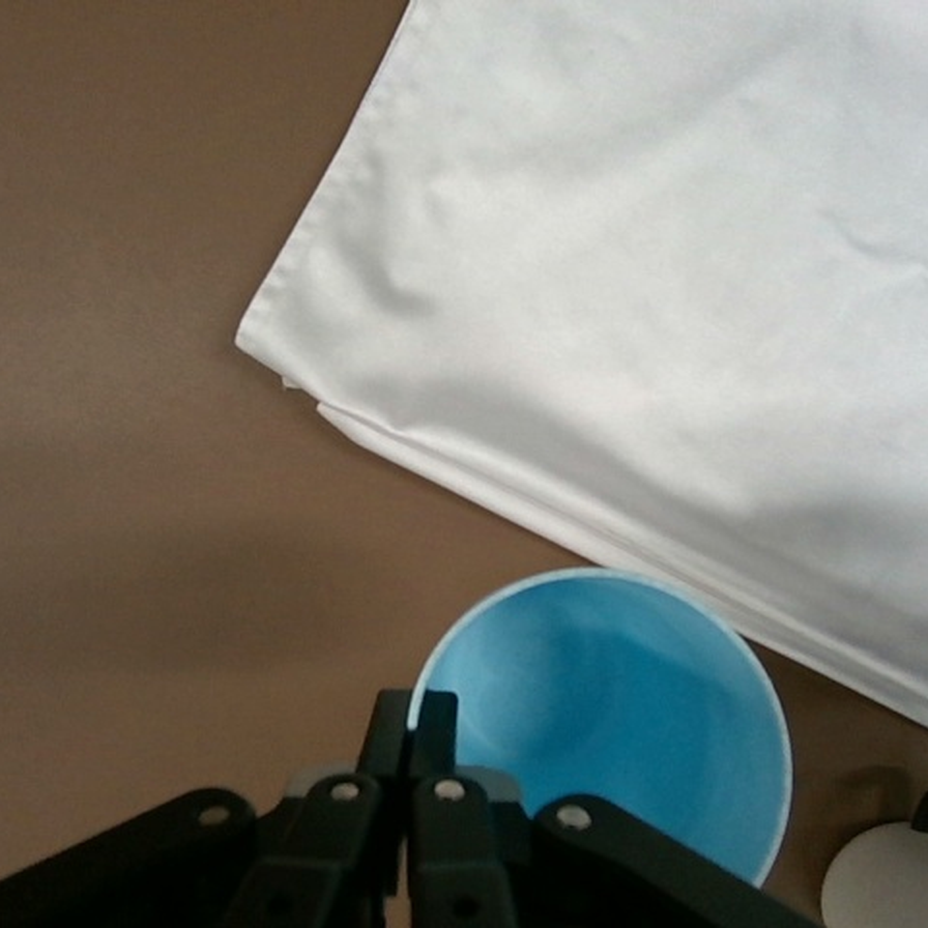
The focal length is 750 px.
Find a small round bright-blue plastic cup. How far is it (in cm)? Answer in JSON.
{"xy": [600, 685], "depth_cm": 20.7}
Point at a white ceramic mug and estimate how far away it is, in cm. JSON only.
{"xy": [905, 874], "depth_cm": 37.1}
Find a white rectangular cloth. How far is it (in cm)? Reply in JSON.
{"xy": [695, 281], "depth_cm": 37.4}
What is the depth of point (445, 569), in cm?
38.8
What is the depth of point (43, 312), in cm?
37.1
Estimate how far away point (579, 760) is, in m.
0.208
